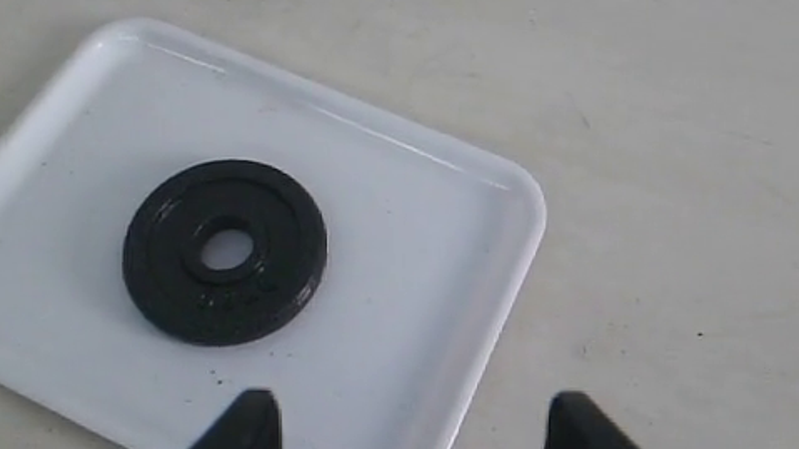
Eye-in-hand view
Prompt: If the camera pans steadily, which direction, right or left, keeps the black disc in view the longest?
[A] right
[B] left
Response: [B]

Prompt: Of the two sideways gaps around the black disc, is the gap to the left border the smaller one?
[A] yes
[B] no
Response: [A]

